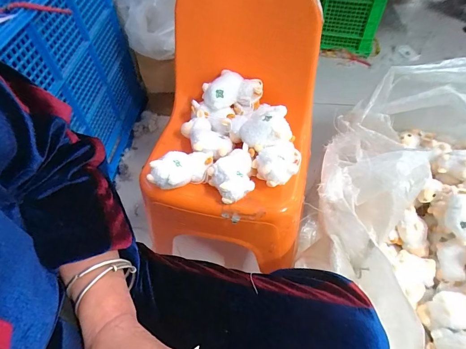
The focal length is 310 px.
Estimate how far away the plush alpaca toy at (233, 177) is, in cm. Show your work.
Edges: (208, 183), (251, 156)
Physical span ≈ 9.6 cm
Span in pixels = √((251 - 208)² + (183 - 156)²) = 51 px
Depth = focal length × physical span / span in pixels = 310 × 9.6 / 51 = 58.4 cm
